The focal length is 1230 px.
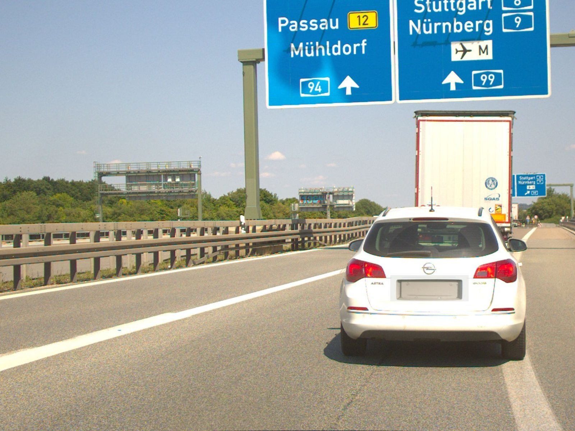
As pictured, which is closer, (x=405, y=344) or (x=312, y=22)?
(x=405, y=344)

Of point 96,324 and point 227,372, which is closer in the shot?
point 227,372

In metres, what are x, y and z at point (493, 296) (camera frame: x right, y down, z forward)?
(1.76, 0.68, 10.50)

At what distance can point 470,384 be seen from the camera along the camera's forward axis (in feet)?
34.2

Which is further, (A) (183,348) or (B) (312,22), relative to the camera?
(B) (312,22)

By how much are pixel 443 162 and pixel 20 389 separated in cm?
2340

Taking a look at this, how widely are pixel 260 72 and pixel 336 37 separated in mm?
3025

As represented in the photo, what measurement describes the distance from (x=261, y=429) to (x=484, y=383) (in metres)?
2.85

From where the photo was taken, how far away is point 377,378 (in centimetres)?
1085

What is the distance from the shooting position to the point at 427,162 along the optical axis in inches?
1260

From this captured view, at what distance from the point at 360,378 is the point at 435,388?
772 millimetres

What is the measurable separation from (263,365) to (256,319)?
477 centimetres

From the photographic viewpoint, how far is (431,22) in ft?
140

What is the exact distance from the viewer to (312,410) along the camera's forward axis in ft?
29.8

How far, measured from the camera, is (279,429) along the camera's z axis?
8.30 m

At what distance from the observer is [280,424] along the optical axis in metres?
8.50

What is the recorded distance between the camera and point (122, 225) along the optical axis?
90.7 ft

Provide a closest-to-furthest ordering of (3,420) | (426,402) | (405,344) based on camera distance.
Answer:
(3,420), (426,402), (405,344)

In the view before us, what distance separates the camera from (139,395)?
966 centimetres

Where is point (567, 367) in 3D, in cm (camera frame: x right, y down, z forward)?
(266, 143, 1165)

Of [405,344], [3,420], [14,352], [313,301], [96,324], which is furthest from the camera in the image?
[313,301]

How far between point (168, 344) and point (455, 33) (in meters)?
31.1

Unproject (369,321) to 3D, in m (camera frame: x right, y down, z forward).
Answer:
(0.71, 0.91, 10.64)
